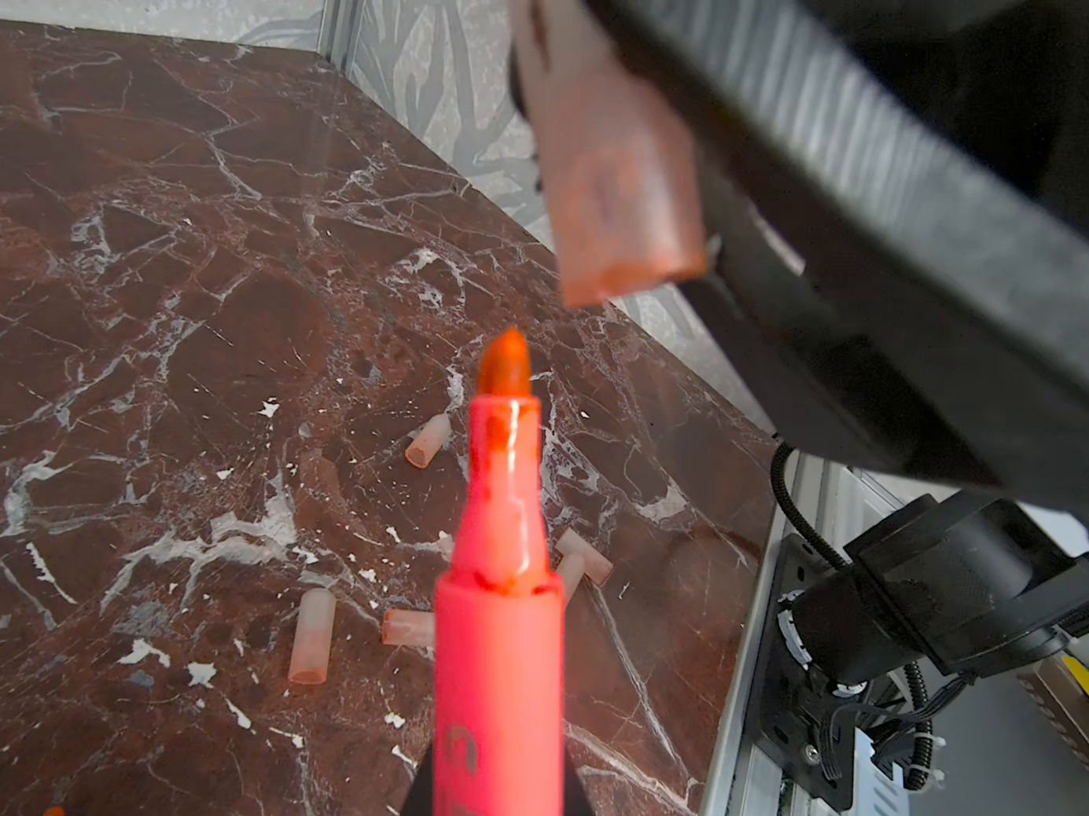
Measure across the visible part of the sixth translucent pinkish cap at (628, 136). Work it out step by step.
Real size ≈ 1.4 cm
Endpoints: (537, 156), (684, 124)
Size in pixels = √((684 − 537)² + (156 − 124)²) = 150 px
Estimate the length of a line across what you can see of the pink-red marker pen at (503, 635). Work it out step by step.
Real size ≈ 1.4 cm
Endpoints: (435, 636), (563, 635)
Size in pixels = √((563 − 435)² + (636 − 635)²) = 128 px
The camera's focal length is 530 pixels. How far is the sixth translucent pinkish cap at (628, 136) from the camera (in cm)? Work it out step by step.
Depth = focal length × real size / size in pixels = 530 × 1.4 / 150 = 4.9 cm
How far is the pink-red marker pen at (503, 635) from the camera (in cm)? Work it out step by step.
Depth = focal length × real size / size in pixels = 530 × 1.4 / 128 = 5.8 cm
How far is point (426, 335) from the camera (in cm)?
40.9
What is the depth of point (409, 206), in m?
0.52
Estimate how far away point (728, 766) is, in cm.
29.7
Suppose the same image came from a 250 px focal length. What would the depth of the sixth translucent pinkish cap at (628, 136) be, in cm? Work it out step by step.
Depth = focal length × real size / size in pixels = 250 × 1.4 / 150 = 2.3 cm
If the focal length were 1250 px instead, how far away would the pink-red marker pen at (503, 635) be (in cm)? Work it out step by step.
Depth = focal length × real size / size in pixels = 1250 × 1.4 / 128 = 13.7 cm
